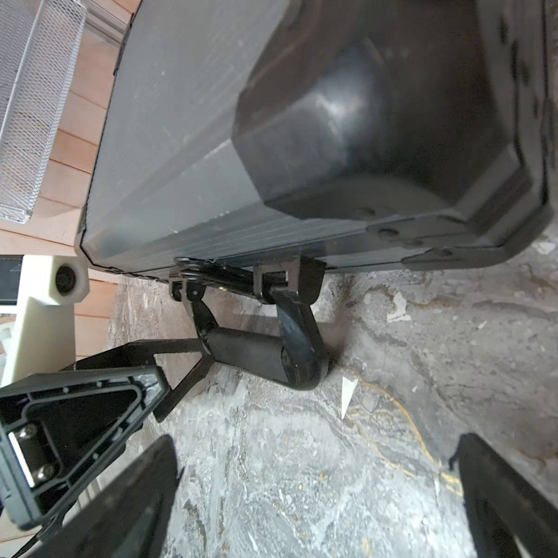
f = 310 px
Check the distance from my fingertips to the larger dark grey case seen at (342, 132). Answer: 84mm
